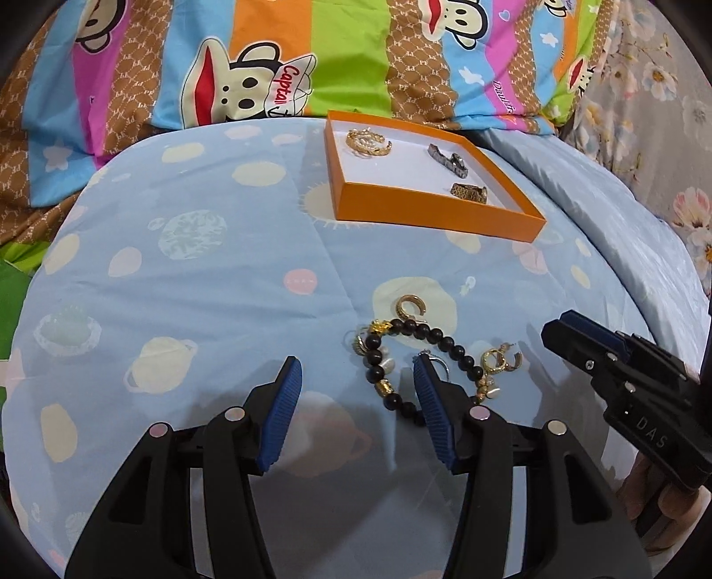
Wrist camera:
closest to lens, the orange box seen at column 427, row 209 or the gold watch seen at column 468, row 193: the orange box
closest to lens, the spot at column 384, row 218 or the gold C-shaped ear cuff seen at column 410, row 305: the gold C-shaped ear cuff seen at column 410, row 305
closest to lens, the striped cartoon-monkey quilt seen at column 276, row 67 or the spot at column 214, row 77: the spot at column 214, row 77
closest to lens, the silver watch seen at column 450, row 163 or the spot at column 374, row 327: the spot at column 374, row 327
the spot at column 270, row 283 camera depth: 15.3 cm
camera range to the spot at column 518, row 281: 19.7 cm
